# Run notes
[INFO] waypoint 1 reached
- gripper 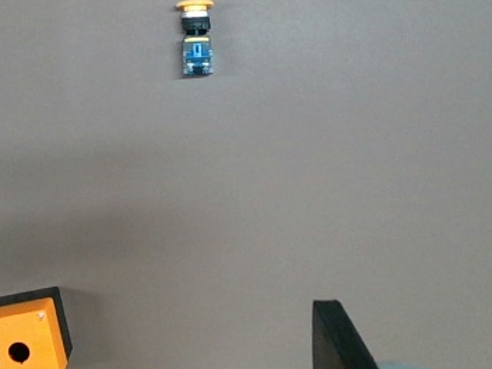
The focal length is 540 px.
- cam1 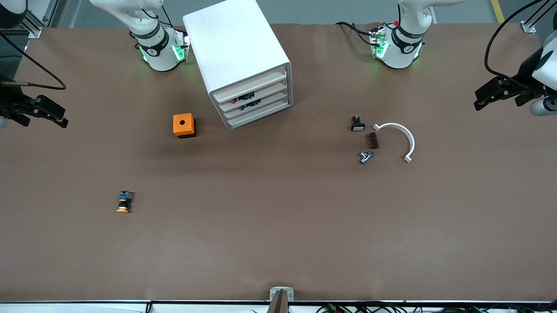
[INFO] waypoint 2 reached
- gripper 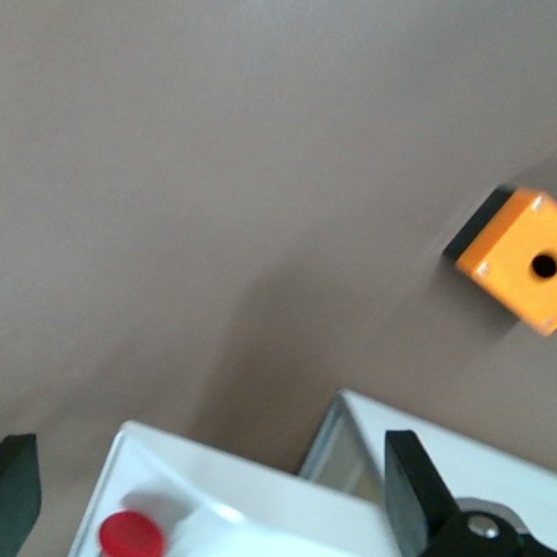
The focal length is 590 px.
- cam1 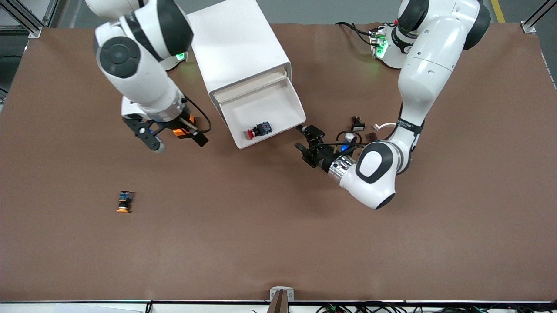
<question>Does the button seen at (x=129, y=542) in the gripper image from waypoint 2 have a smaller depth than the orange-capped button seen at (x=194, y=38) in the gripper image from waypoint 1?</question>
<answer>Yes</answer>
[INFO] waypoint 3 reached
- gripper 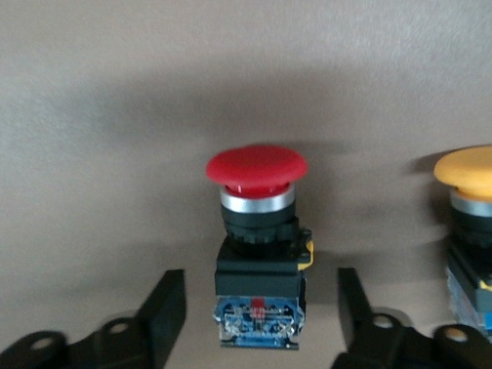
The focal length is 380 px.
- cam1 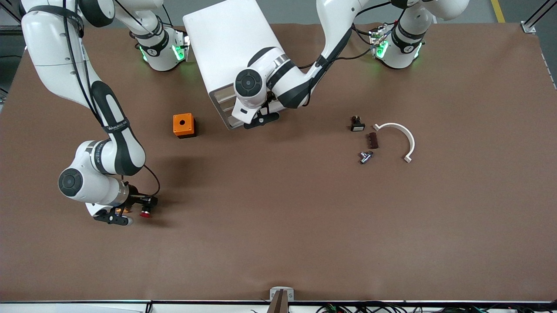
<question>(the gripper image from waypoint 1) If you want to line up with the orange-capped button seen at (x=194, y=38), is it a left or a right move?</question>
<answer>Right</answer>
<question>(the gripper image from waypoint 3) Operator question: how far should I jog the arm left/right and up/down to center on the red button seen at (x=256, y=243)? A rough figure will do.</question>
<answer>Left 1mm, then up 25mm</answer>
